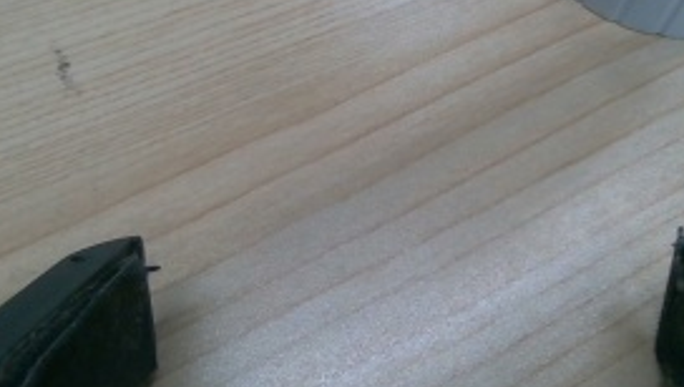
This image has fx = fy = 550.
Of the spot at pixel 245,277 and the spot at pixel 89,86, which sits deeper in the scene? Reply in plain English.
The spot at pixel 89,86 is farther.
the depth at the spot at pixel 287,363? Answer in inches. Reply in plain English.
Looks like 3.7 in.
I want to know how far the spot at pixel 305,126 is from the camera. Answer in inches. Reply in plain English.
Looks like 4.7 in.
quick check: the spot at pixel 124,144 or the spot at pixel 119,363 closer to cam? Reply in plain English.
Pretty sure it's the spot at pixel 119,363.
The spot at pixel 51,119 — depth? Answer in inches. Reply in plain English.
About 4.7 in from the camera.
